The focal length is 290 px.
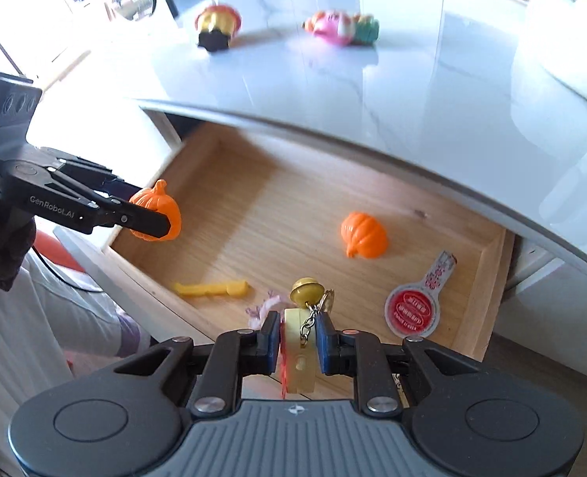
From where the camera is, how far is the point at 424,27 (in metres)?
0.240

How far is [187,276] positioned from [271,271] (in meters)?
0.098

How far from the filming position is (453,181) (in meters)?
0.160

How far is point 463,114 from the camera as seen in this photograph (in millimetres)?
184

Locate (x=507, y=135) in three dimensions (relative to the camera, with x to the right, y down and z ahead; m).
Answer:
(0.171, -0.086, 0.178)

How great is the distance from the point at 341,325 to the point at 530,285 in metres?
0.195

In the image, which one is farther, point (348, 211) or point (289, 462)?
point (348, 211)

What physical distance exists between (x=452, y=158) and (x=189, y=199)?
0.306 m

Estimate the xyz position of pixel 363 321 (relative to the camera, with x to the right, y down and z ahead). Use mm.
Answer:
(73, 86, 290)

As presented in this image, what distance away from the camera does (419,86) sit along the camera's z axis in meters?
0.194

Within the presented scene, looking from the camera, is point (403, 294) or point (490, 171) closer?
point (490, 171)

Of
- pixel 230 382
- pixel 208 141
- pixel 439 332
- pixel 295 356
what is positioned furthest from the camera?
pixel 208 141

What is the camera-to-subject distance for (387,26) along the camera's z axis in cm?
23.4

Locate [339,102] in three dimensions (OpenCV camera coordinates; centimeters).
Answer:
(3.1, -9.5, 18.6)

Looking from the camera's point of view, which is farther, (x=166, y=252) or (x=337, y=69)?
(x=166, y=252)

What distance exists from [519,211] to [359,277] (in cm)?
18.5

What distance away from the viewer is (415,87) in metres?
0.194

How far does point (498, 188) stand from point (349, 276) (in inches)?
7.28

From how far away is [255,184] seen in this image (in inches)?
14.16

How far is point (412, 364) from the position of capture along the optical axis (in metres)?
0.075

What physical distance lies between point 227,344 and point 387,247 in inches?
10.36

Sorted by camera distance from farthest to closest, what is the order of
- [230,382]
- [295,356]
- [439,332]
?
[439,332], [295,356], [230,382]

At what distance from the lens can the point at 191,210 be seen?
35.3 centimetres
